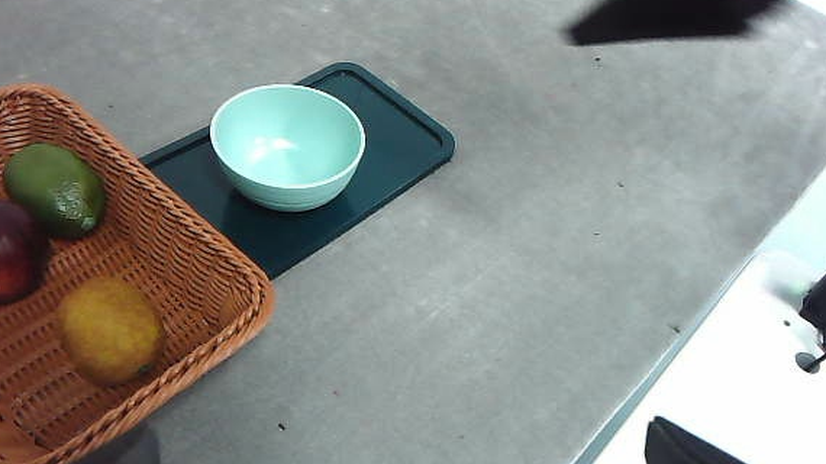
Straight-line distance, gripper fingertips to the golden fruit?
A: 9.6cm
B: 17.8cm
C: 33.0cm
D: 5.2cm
C
